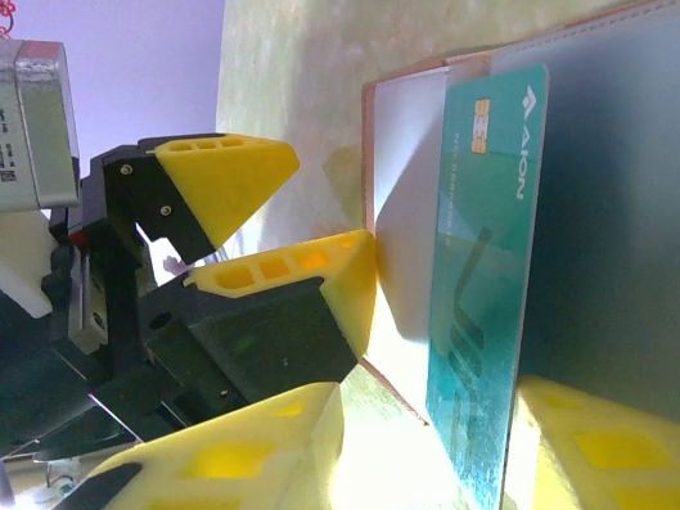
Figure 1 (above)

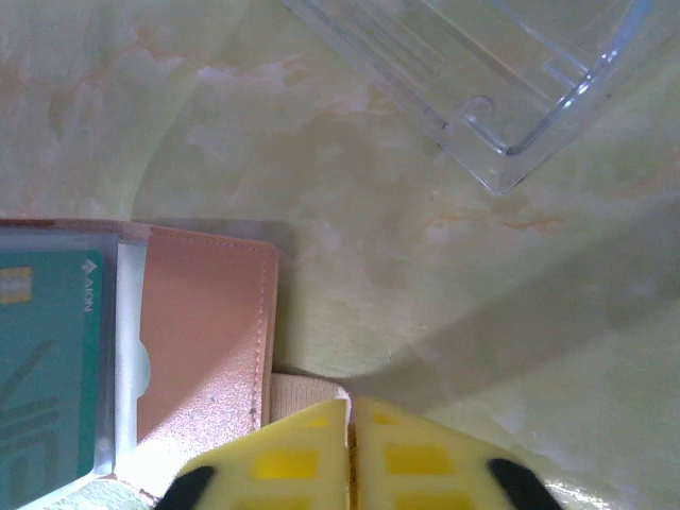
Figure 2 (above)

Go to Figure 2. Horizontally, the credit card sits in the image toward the left.
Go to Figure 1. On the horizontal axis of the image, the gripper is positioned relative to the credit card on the left.
